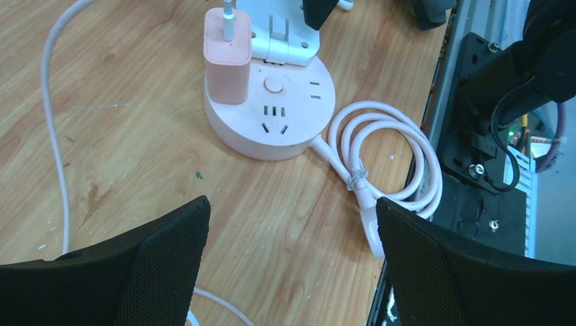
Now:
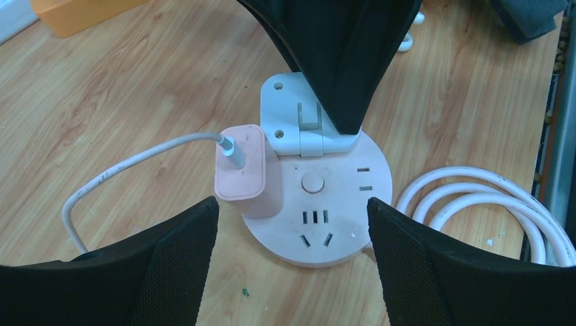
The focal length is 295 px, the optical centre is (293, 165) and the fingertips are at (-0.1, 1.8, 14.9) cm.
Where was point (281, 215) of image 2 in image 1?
[244, 104]
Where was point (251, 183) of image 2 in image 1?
[238, 54]
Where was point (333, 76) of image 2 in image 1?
out of view
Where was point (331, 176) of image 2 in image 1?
[289, 82]
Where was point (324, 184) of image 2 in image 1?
[283, 87]
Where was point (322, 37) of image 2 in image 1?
out of view
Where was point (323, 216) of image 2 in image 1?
[281, 111]
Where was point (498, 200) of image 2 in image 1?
[400, 127]
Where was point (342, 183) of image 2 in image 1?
[297, 89]
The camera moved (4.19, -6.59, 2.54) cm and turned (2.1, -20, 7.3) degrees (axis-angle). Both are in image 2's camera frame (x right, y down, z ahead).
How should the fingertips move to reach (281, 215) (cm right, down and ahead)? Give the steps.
In image 1: (244, 104)
Lens distortion: small
With the camera's turn undone = (244, 104) rotated by (-2.1, 20, -7.3) degrees = (341, 115)
Shift in y = 115 − 215 = -100 px
Pixels from centre = 115 − 165 = -50 px
Depth = (focal length × move down − pixels from centre × move ahead) ÷ shift = (295 × (-6.59) − (-50) × 2.54) ÷ (-100) = (-1944.05 − (-127)) ÷ (-100) = -1817.05 ÷ (-100) = 18.2 cm
Right of the camera = (x − centre x) × depth ÷ focal length = (281 − 293) × 18.2 ÷ 295 = -0.7 cm
Down from the camera = (y − centre y) × depth ÷ focal length = (215 − 165) × 18.2 ÷ 295 = 3.1 cm
Offset = (right, down, depth) − fingertips = (-0.7, 3.1, 18.2) − (-0.1, 1.8, 14.9) = (-0.6, 1.3, 3.3) cm
Would the fingertips close on that exact spot? no
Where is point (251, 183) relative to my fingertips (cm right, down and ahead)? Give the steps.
In image 1: (238, 54)
Lens distortion: small
With the camera's turn undone = (238, 54) rotated by (-2.1, 20, -7.3) degrees = (329, 69)
Shift in y = 69 − 183 = -114 px
Pixels from centre = 69 − 165 = -96 px
Depth = (focal length × move down − pixels from centre × move ahead) ÷ shift = (295 × (-6.59) − (-96) × 2.54) ÷ (-114) = (-1944.05 − (-243.84)) ÷ (-114) = -1700.21 ÷ (-114) = 14.9 cm
Right of the camera = (x − centre x) × depth ÷ focal length = (251 − 293) × 14.9 ÷ 295 = -2.1 cm
Down from the camera = (y − centre y) × depth ÷ focal length = (183 − 165) × 14.9 ÷ 295 = 0.9 cm
Offset = (right, down, depth) − fingertips = (-2.1, 0.9, 14.9) − (-0.1, 1.8, 14.9) = (-2.0, -0.9, 0.0) cm
Would the fingertips close on that exact spot? maybe
